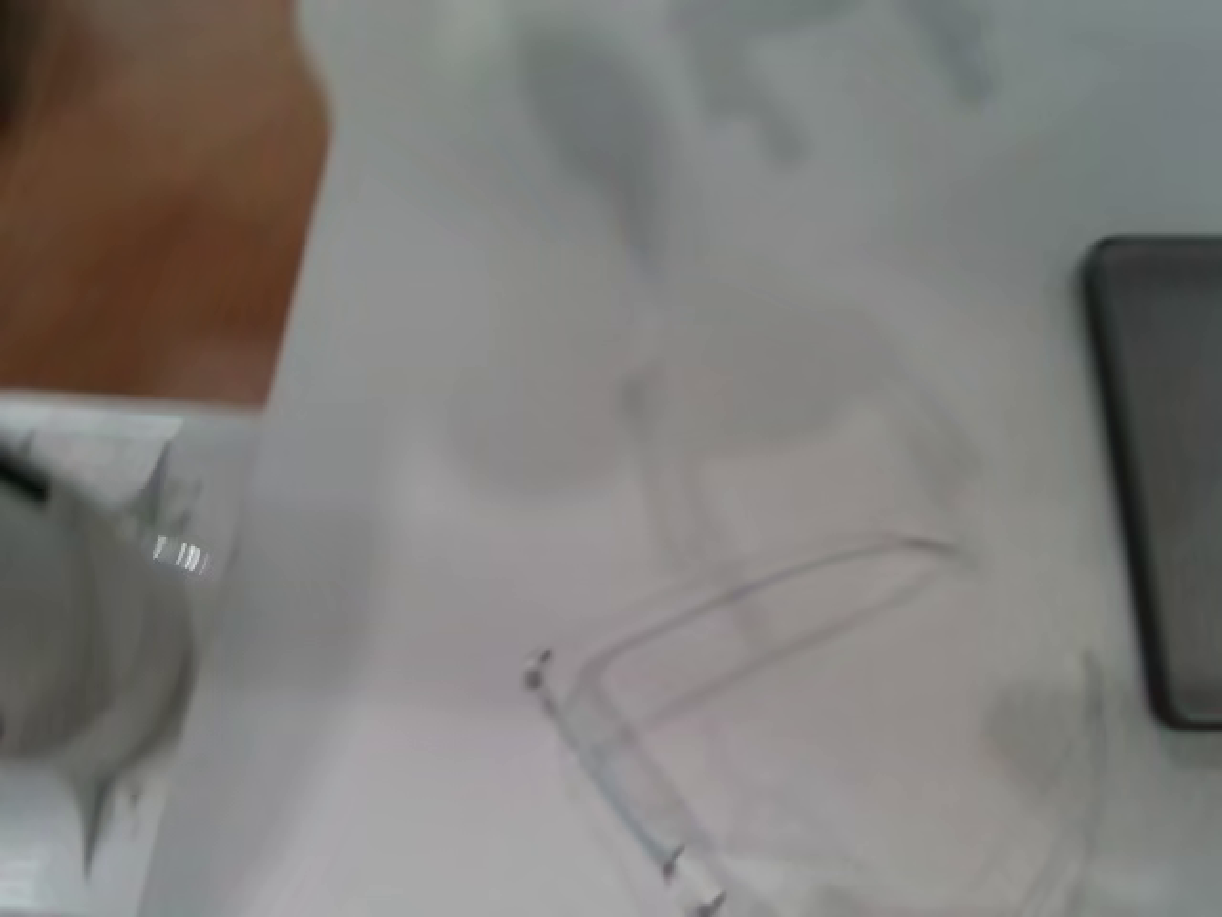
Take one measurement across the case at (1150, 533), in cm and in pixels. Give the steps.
Actual span ≈ 15.8 cm
Opposite edges: (1150, 235), (1150, 703)
Span in the image = 703 - 235 = 468 px
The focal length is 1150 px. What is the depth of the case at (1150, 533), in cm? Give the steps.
Depth = focal length · actual span / span in the image = 1150 · 15.8 / 468 = 38.8 cm
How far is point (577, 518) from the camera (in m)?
0.38
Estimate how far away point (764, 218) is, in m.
0.41
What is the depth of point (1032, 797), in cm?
35.9
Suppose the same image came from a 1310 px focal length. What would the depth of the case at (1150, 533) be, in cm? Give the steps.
Depth = focal length · actual span / span in the image = 1310 · 15.8 / 468 = 44.2 cm
